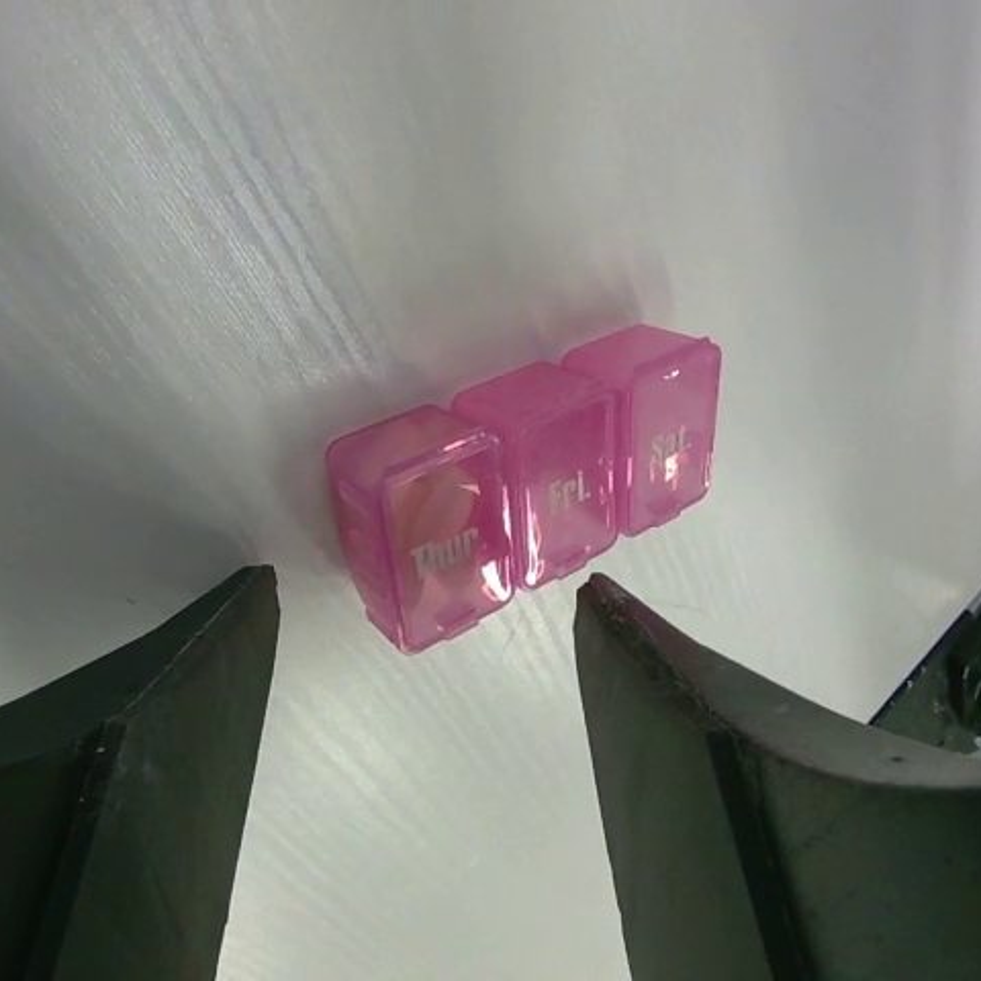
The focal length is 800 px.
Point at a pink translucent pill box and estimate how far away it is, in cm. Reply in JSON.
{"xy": [419, 495], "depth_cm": 13.7}
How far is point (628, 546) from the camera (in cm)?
21.0
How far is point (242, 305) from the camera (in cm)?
12.9
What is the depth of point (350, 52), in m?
0.124
